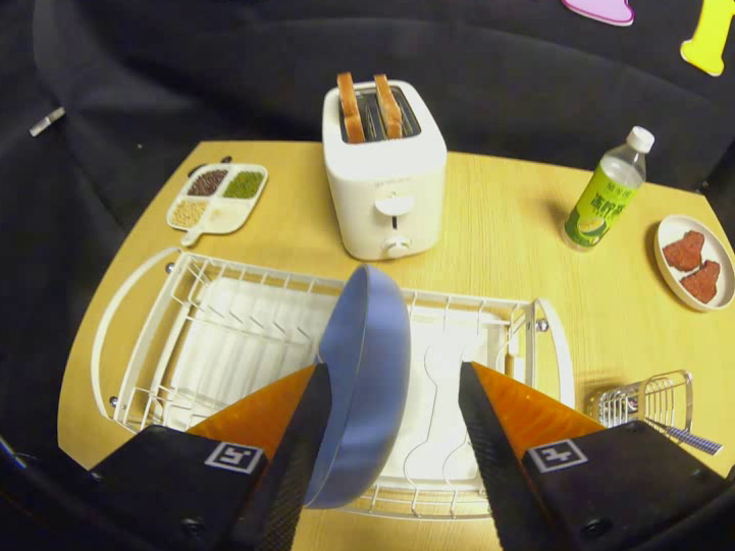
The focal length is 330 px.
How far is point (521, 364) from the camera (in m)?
0.314
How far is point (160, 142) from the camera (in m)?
0.606
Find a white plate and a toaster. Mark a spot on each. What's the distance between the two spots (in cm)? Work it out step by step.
White plate: at (671, 229), depth ≈ 43.4 cm
Toaster: at (385, 170), depth ≈ 29.6 cm
Offset across the image ≈ 47.7 cm
Depth offset = 43.4 − 29.6 = 13.8 cm
Total distance = √(offset across the image² + depth offset²) = √(47.7² + 13.8²) = 49.7 cm
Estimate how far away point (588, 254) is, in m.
0.425
